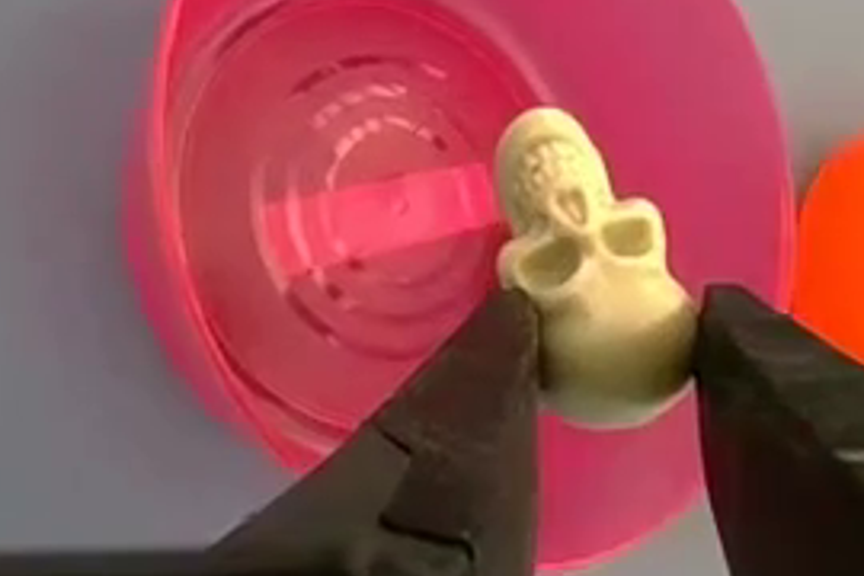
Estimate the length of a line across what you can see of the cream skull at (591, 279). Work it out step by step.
Physical span ≈ 3.6 cm
Edges: (531, 110), (642, 421)
Apparent span = sqrt((642 - 531)^2 + (421 - 110)^2) = 330 px
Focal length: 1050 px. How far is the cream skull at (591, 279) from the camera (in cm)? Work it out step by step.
Depth = focal length * physical span / apparent span = 1050 * 3.6 / 330 = 11.5 cm
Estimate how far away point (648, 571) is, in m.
0.213
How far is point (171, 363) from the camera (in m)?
0.163
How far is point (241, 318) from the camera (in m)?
0.170
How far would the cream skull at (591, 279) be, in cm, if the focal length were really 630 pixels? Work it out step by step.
Depth = focal length * physical span / apparent span = 630 * 3.6 / 330 = 6.9 cm
